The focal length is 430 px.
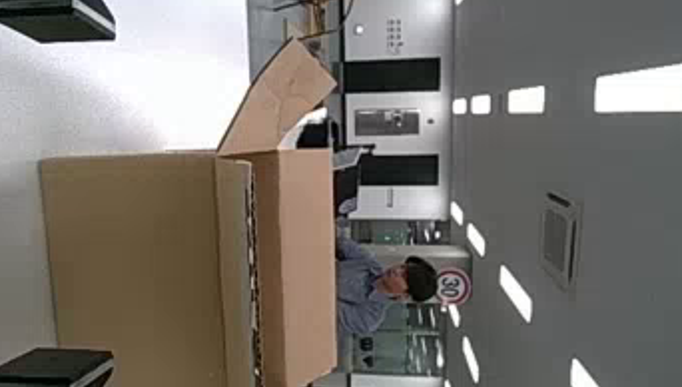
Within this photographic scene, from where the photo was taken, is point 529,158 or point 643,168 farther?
point 529,158

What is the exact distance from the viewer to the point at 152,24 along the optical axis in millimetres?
409

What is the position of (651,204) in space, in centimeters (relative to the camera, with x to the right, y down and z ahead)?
(198.6, 7.1, 283.9)

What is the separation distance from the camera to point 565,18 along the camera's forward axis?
4.03 metres

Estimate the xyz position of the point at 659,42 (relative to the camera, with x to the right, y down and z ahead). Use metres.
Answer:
(1.964, -0.933, 2.742)

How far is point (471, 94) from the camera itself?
25.695 ft

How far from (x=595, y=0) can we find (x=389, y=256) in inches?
231.82

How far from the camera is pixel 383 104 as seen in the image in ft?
31.63

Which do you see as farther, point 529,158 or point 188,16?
point 529,158

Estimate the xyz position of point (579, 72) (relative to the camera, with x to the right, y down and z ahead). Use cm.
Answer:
(204.1, -103.8, 378.2)

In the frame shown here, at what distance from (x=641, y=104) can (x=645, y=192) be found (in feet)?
1.90

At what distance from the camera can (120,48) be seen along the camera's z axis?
36.2 cm

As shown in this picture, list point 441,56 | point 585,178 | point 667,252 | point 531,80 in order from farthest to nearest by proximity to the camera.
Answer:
point 441,56 → point 531,80 → point 585,178 → point 667,252

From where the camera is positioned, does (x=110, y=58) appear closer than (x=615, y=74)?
Yes

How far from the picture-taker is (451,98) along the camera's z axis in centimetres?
943.5

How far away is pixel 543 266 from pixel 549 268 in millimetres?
154

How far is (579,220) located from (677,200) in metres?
1.23

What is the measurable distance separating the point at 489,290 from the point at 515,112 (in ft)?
9.27

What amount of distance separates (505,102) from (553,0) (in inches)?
66.80

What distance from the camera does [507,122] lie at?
5.79 m

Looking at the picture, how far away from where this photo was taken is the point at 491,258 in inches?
262.35

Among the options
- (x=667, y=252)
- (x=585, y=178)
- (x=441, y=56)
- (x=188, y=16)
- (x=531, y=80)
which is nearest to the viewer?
(x=188, y=16)

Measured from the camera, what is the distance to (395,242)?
33.435 ft
